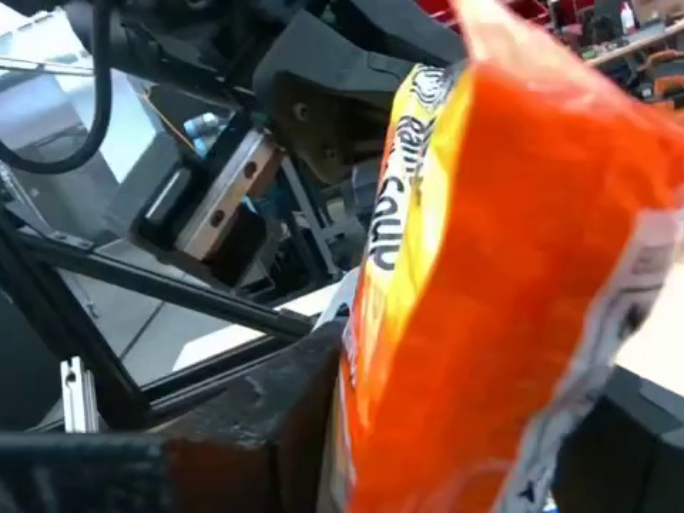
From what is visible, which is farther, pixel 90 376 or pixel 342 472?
pixel 90 376

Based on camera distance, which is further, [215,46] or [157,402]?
[157,402]

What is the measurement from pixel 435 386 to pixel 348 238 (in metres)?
3.028

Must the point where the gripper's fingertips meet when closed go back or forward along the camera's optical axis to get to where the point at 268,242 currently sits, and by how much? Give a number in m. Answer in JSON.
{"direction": "forward", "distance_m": 0.076}

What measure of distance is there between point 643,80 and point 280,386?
9.967ft

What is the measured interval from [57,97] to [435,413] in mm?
3980

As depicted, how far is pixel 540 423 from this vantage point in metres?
0.063

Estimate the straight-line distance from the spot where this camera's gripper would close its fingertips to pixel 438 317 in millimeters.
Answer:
53

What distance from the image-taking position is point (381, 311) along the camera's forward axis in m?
0.066

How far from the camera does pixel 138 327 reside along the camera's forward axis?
3.322m

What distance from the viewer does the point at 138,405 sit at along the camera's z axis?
1.676 feet

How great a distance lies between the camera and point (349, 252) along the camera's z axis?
118.31 inches

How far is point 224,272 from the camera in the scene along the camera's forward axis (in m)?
0.171

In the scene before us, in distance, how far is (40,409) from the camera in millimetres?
2786

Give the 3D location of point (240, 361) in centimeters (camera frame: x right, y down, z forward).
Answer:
(-11.4, 11.9, 53.2)

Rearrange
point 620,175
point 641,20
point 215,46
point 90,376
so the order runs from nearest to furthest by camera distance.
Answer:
point 620,175 → point 215,46 → point 90,376 → point 641,20

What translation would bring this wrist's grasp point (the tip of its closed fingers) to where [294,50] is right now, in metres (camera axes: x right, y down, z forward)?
(-0.034, -0.083, 0.036)

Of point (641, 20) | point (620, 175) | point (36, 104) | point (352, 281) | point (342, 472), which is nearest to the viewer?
point (620, 175)

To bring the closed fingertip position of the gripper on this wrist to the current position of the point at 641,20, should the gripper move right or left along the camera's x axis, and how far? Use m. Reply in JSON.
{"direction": "right", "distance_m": 1.867}

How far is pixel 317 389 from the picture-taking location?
0.078 metres

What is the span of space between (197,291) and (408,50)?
378 mm

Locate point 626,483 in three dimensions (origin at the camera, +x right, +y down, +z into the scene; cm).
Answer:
(4.0, 3.2, 6.1)

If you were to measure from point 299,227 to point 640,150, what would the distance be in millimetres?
2691

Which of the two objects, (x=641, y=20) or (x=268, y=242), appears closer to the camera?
(x=268, y=242)

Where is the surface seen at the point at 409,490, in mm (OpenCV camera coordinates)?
(10, 34, 66)

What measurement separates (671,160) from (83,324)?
0.526 meters

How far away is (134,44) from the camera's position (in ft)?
0.617
